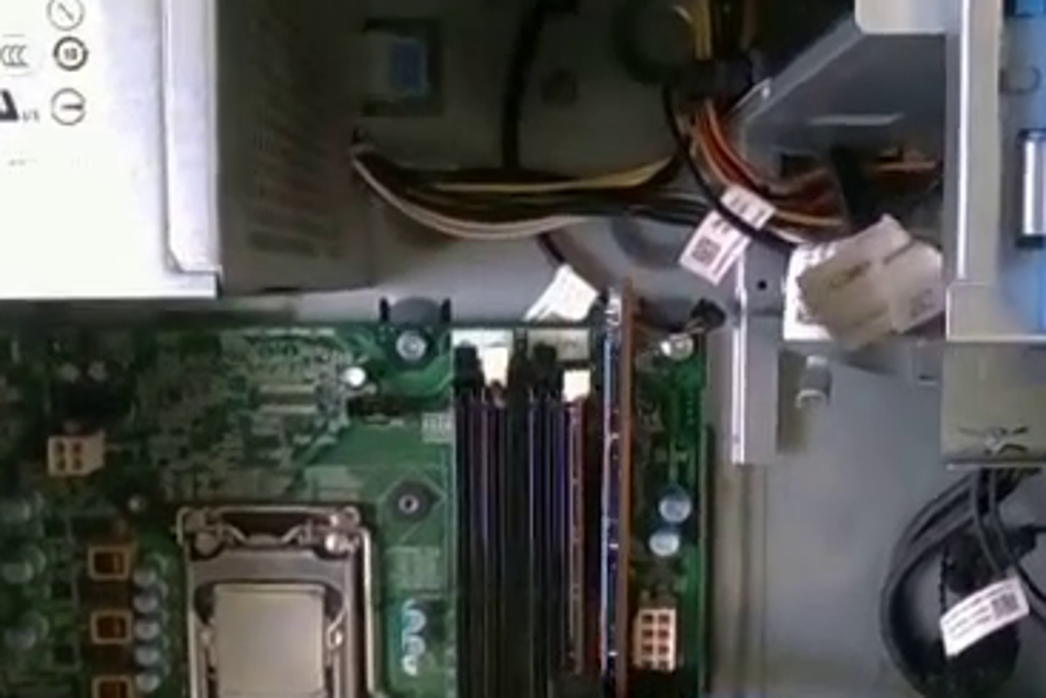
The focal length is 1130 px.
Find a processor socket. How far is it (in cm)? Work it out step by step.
Position in the image: (283, 670)
Endpoints: (188, 638), (370, 625)
Apparent size = sqrt((370 - 188)**2 + (638 - 625)**2) = 182 px
True size ~ 5.0 cm
Depth = focal length * true size / apparent size = 1130 * 5.0 / 182 = 31.0 cm
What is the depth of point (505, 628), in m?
0.307
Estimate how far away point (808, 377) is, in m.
0.324
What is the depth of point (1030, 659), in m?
0.326
